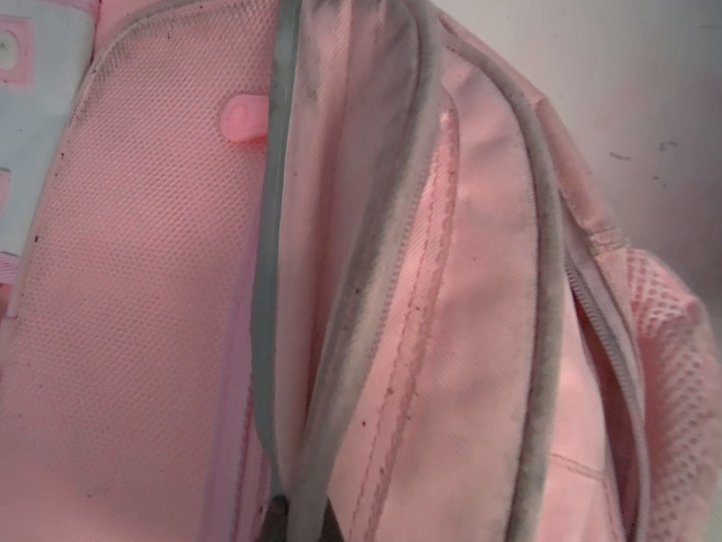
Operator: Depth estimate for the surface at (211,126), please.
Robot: 12.6cm
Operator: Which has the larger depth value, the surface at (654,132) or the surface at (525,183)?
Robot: The surface at (654,132)
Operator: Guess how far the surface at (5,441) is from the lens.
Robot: 11.5cm
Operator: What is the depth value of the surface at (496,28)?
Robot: 23.6cm
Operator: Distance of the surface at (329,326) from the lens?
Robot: 8.8cm
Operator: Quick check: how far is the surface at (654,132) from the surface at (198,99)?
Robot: 23.6cm
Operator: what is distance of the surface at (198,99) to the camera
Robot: 12.8cm
